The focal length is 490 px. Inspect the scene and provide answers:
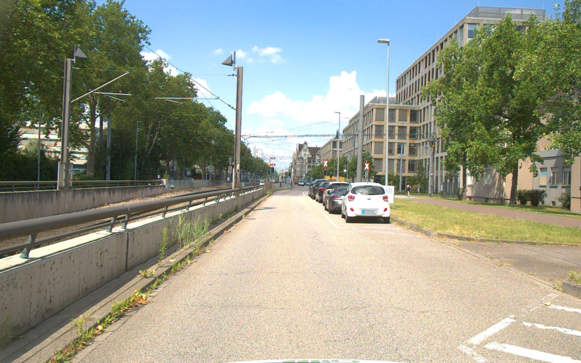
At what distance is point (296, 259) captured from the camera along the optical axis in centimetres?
965

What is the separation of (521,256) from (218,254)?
6484mm

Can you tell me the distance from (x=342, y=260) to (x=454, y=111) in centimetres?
3905

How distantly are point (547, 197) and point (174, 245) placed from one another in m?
44.8

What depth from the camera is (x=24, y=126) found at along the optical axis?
41763mm

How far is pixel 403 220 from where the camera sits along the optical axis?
1837cm

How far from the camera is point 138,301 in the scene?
5.98 meters

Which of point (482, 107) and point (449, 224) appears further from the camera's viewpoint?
point (482, 107)

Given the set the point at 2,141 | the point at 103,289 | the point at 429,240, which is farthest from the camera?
the point at 2,141

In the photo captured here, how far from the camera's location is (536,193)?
1678 inches

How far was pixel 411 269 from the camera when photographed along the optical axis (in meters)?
8.78

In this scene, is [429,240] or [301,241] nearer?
[301,241]

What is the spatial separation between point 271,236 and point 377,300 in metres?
7.48

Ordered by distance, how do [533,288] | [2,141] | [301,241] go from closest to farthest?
[533,288] < [301,241] < [2,141]

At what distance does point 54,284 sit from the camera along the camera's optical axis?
5.03m

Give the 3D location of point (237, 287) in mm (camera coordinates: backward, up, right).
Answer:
(-7120, -1514, -834)

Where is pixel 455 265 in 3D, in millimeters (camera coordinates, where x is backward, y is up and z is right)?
(-9354, -1578, 3077)

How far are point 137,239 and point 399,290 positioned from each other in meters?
4.15

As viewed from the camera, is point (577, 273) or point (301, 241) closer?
point (577, 273)

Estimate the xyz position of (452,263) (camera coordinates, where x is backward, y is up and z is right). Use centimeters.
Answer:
(-962, -159, 310)

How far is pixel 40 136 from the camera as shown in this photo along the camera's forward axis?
136 feet

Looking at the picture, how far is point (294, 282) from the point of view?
297 inches

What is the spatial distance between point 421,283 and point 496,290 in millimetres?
1082
